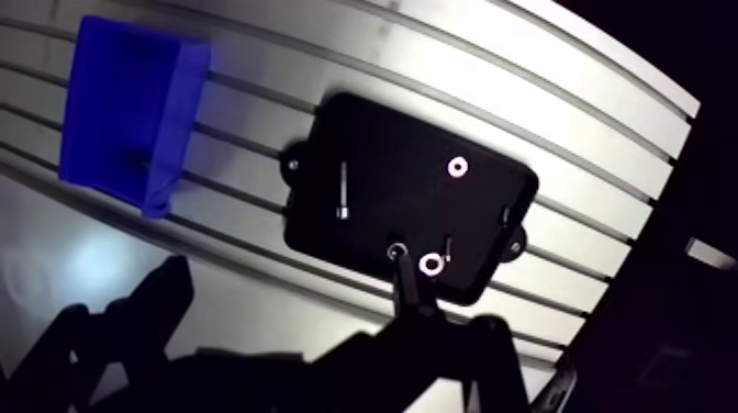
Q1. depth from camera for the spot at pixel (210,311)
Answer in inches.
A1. 16.8

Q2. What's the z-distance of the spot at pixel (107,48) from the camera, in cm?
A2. 29.9

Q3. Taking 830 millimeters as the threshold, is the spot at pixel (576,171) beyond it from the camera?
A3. no

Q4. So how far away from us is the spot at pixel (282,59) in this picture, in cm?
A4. 33.9

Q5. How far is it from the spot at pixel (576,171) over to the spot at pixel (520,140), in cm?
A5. 6.8

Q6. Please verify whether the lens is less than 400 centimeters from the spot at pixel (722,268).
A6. yes

